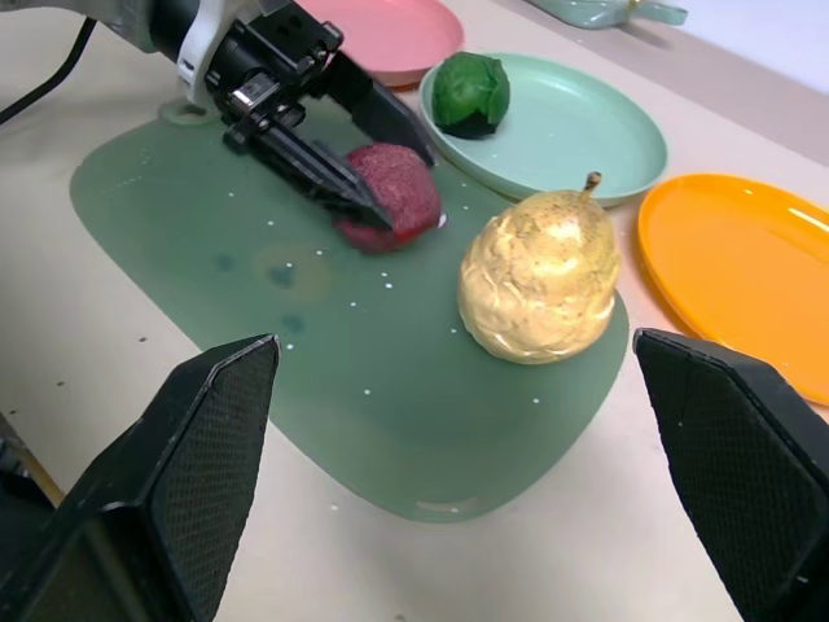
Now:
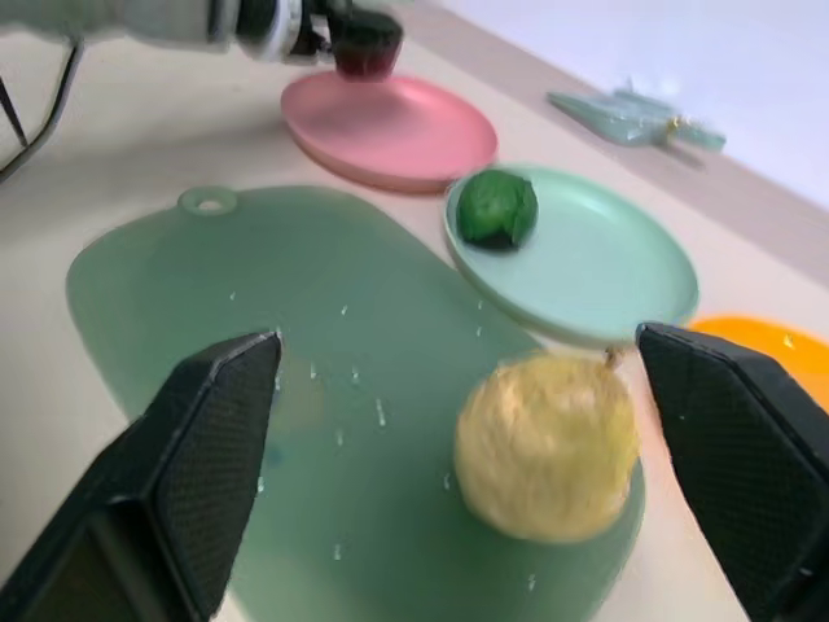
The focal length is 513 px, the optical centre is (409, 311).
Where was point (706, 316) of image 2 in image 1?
[674, 176]
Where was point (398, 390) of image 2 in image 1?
[399, 259]
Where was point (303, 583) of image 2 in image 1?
[341, 416]
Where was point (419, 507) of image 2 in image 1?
[432, 350]
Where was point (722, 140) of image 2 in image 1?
[684, 12]
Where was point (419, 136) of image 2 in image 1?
[385, 34]
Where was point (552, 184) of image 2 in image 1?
[521, 69]
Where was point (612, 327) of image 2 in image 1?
hidden
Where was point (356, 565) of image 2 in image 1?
[384, 399]
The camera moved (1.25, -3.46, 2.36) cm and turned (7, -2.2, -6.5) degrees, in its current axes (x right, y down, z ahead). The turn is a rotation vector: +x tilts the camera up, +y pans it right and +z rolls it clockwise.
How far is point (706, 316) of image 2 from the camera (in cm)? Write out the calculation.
Same point in image 1: (674, 176)
Lens distortion: small
With the camera's turn undone = (674, 176) rotated by (-7, 2.2, 6.5) degrees = (704, 271)
Disparity in y = 271 − 316 = -45 px
Pixels from centre = 271 − 311 = -40 px
Depth = (focal length × move down − pixels from centre × move ahead) / disparity = (513 × (-3.46) − (-40) × 2.36) / (-45) = (-1774.98 − (-94.4)) / (-45) = -1680.58 / (-45) = 37.3 cm
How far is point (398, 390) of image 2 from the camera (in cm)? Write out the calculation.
Same point in image 1: (399, 259)
Lens distortion: small
With the camera's turn undone = (399, 259) rotated by (-7, 2.2, 6.5) degrees = (421, 322)
Disparity in y = 322 − 390 = -68 px
Pixels from centre = 322 − 311 = 11 px
Depth = (focal length × move down − pixels from centre × move ahead) / disparity = (513 × (-3.46) − 11 × 2.36) / (-68) = (-1774.98 − 25.96) / (-68) = -1800.94 / (-68) = 26.5 cm
